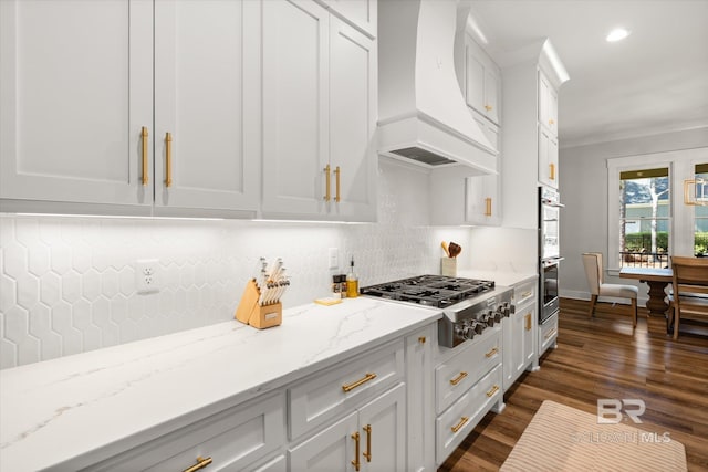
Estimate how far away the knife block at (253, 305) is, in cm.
144.6
